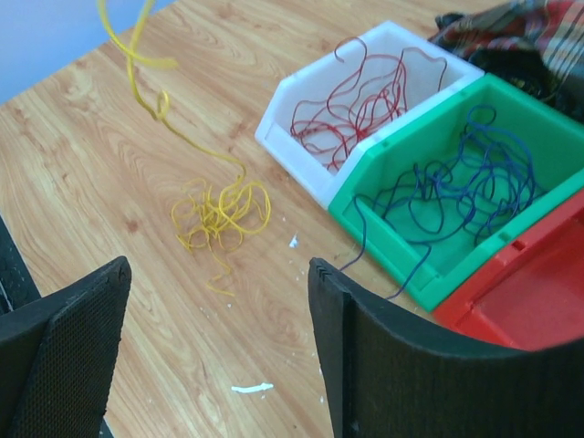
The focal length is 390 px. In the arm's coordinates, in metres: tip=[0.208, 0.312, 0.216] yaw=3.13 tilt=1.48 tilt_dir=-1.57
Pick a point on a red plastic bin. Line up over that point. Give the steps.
Red plastic bin: pixel (541, 298)
Going straight down, the gripper lands at: (269, 384)
Error right in the image ≈ 0.221 m
Error up in the image ≈ 0.055 m
Image right, in the arm's axes = (cos(yaw), sin(yaw)) = (cos(3.13), sin(3.13)) = (-1.000, 0.012)
Image up, in the arm's axes = (-sin(yaw), cos(yaw)) = (-0.012, -1.000)
Move = error right · image right + error up · image up = 0.221 · (-1.000, 0.012) + 0.055 · (-0.012, -1.000) = (-0.222, -0.052) m
New position = tip + move = (0.208, 0.312) + (-0.222, -0.052) = (-0.014, 0.260) m
Distance to move = √((-0.222)² + (-0.052)²) = 0.228 m
Lined up before moving (within 0.02 m)? 0.228 ≥ 0.02, so no
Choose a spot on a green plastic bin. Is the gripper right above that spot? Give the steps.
Green plastic bin: pixel (573, 152)
Going straight down, the gripper lands at: (269, 384)
Error right in the image ≈ 0.254 m
Error up in the image ≈ 0.148 m
Image right, in the arm's axes = (cos(yaw), sin(yaw)) = (cos(3.13), sin(3.13)) = (-1.000, 0.012)
Image up, in the arm's axes = (-sin(yaw), cos(yaw)) = (-0.012, -1.000)
Move = error right · image right + error up · image up = 0.254 · (-1.000, 0.012) + 0.148 · (-0.012, -1.000) = (-0.256, -0.145) m
New position = tip + move = (0.208, 0.312) + (-0.256, -0.145) = (-0.048, 0.167) m
Distance to move = √((-0.256)² + (-0.145)²) = 0.294 m
Lined up (within 0.02 m)? 0.294 ≥ 0.02, so no
